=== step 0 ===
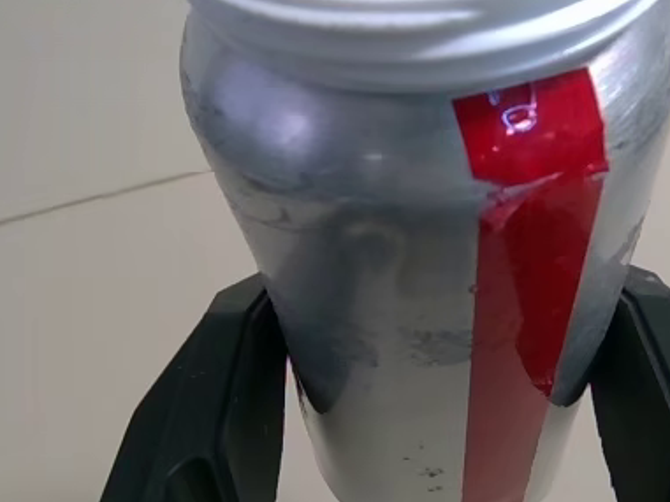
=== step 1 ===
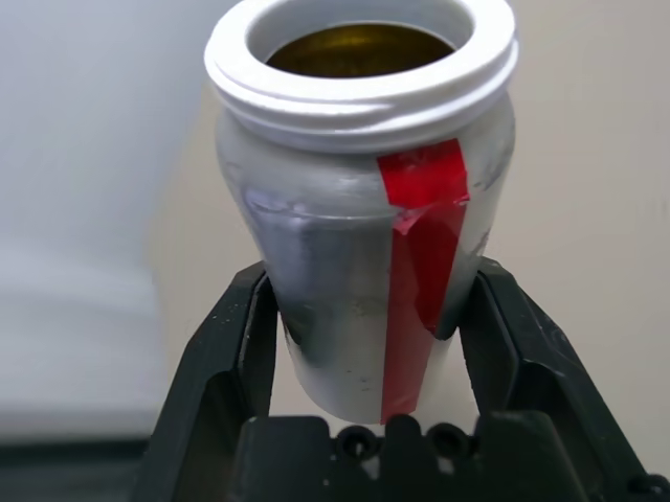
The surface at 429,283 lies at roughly 7.8 cm from the camera.
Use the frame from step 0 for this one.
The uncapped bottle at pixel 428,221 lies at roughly 6.4 cm from the camera.
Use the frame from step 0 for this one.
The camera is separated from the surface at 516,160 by 6.1 cm.
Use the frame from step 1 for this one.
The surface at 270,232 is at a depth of 7.2 cm.
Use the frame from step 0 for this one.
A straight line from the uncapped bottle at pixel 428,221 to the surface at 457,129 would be 0.9 cm long.
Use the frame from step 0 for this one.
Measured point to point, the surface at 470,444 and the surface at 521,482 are 2.0 cm apart.
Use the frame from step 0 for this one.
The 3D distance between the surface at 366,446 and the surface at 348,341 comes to 2.7 cm.
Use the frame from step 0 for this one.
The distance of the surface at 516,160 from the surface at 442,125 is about 0.7 cm.
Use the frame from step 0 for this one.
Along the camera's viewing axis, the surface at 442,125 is 5.9 cm out.
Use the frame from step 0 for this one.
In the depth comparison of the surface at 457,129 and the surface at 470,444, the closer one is the surface at 457,129.
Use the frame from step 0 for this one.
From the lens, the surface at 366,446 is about 10.4 cm away.
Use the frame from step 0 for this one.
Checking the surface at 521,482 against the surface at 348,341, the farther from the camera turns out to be the surface at 521,482.
